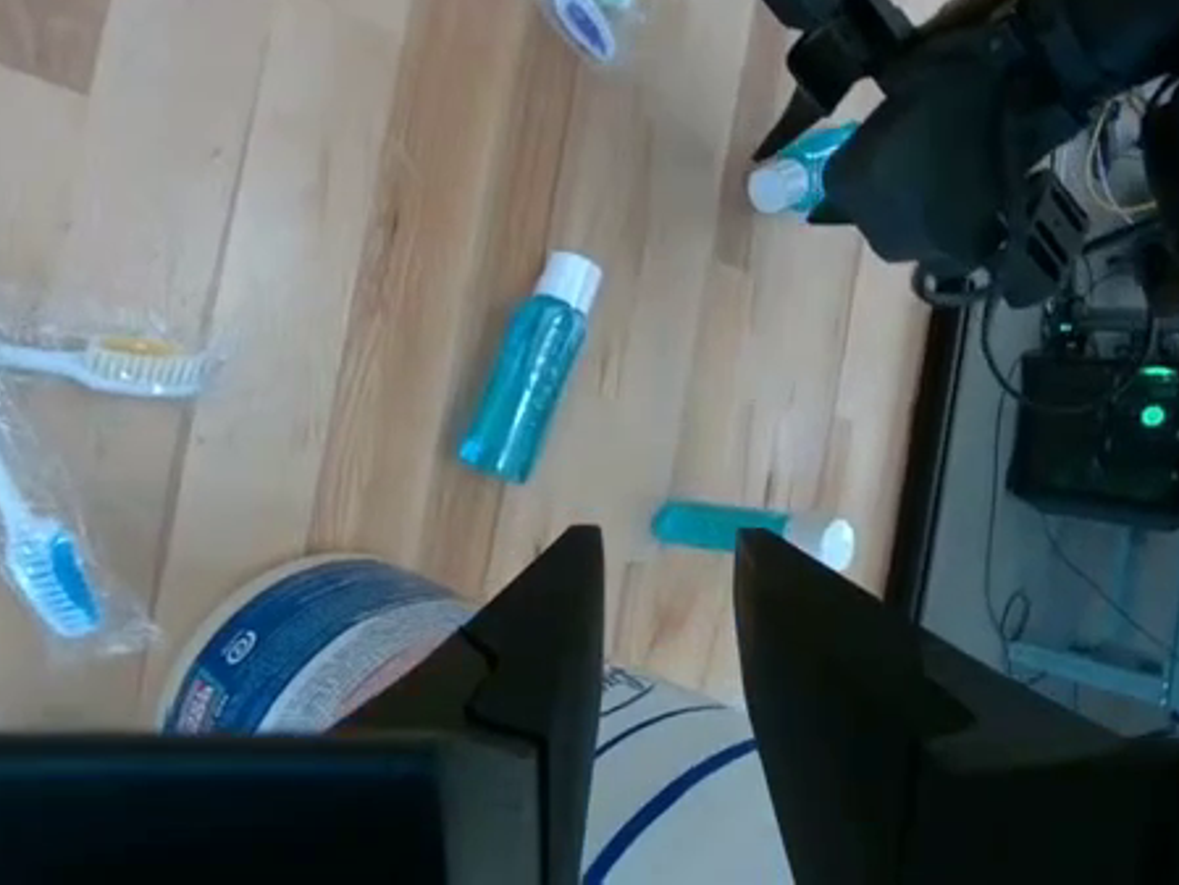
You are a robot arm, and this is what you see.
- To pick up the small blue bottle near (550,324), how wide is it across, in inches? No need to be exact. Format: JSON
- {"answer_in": 1}
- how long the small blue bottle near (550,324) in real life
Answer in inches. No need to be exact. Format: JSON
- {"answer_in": 4}
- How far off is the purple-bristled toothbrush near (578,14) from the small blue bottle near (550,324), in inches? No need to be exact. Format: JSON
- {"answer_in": 5}
